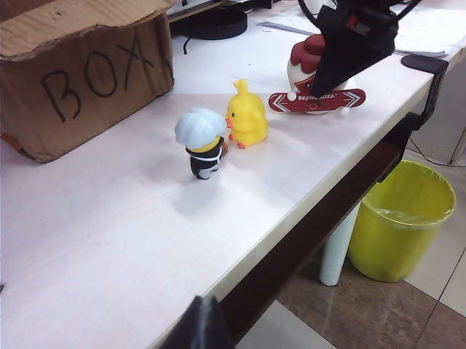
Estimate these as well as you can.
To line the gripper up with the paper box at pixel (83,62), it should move 13 centimetres to the left and 2 centimetres up.
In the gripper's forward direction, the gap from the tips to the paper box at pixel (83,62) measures 25 centimetres.
